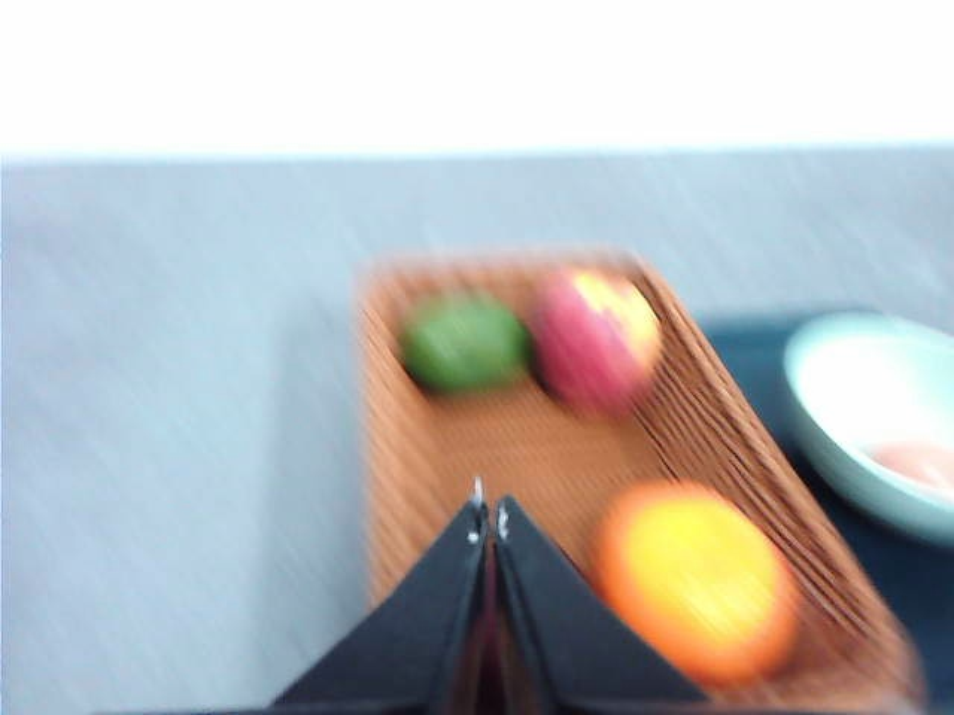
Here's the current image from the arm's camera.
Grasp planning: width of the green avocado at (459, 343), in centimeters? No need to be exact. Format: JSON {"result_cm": 8}
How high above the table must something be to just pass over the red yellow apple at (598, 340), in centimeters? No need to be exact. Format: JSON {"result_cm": 8}
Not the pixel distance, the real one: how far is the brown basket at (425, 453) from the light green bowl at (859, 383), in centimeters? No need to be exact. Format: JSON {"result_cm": 27}
